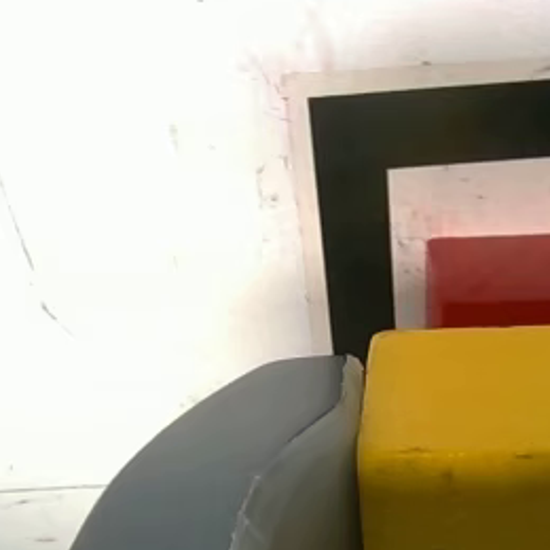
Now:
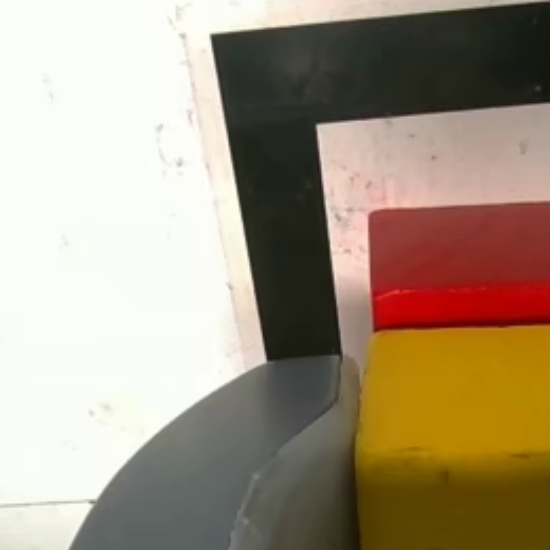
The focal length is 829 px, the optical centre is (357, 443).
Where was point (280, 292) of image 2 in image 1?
[348, 305]
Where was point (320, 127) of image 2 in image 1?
[390, 172]
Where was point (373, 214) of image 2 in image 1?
[430, 242]
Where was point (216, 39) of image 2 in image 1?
[312, 101]
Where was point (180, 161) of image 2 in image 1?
[275, 197]
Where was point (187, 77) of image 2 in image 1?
[286, 130]
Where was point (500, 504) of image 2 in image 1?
moved
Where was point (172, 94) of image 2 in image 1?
[272, 143]
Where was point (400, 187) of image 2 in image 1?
[453, 220]
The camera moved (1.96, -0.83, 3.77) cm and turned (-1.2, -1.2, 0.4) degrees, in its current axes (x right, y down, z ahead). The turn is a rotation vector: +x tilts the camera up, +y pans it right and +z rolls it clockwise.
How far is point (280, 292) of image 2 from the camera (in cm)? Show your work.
Same point in image 1: (348, 305)
Lens distortion: small
With the camera's turn undone = (348, 305) rotated by (1.2, 1.2, -0.4) degrees = (364, 287)
Shift in x = 364 - 280 = 84 px
Pixels from centre = 364 - 357 = 7 px
Depth = (focal length * move right - pixels from centre * move ahead) / shift = (829 * 1.96 - 7 * 3.77) / 84 = (1624.84 - 26.39) / 84 = 1598.45 / 84 = 19.0 cm
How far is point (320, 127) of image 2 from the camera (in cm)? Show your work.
Same point in image 1: (390, 172)
Lens distortion: small
With the camera's turn undone = (390, 172) rotated by (1.2, 1.2, -0.4) degrees = (406, 152)
Shift in x = 406 - 320 = 86 px
Pixels from centre = 406 - 357 = 49 px
Depth = (focal length * move right - pixels from centre * move ahead) / shift = (829 * 1.96 - 49 * 3.77) / 86 = (1624.84 - 184.73) / 86 = 1440.11 / 86 = 16.7 cm
